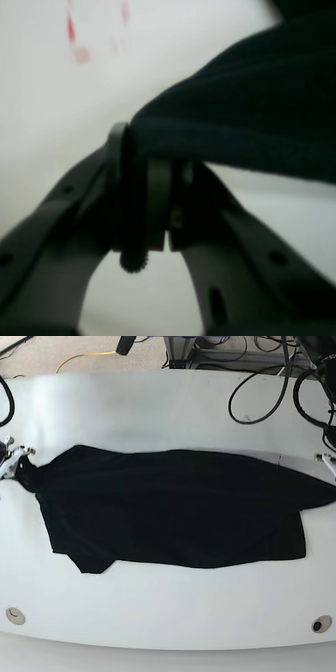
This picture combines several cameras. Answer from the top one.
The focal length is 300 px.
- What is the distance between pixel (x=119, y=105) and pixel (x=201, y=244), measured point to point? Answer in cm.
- approx. 24.3 centimetres
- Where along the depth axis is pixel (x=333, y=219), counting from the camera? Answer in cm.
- approx. 22.3 centimetres
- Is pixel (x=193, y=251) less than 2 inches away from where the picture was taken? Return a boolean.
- false
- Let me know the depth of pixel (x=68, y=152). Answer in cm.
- approx. 33.8 centimetres
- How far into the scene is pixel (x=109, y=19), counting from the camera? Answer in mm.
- approx. 317 millimetres
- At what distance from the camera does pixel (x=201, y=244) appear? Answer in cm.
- approx. 9.1 centimetres
